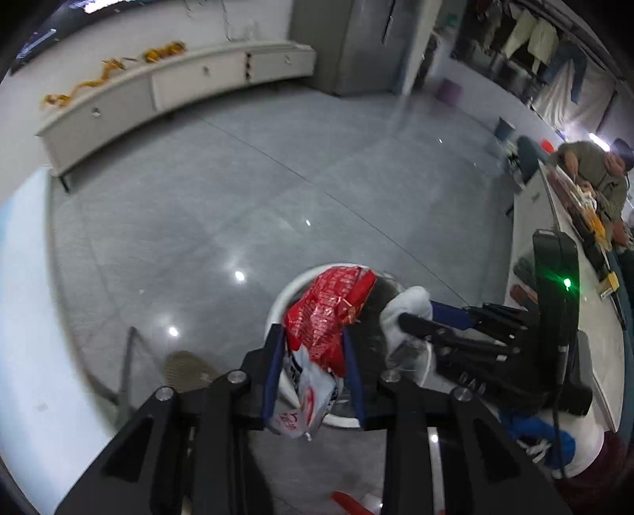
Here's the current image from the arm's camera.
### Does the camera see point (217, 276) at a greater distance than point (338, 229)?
No

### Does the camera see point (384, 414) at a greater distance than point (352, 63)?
No

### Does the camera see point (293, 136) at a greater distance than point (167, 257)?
Yes

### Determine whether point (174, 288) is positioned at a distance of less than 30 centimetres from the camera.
No

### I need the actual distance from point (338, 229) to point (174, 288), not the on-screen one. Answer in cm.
52.4

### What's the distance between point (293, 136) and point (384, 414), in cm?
120.9

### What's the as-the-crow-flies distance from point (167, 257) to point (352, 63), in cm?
172.3

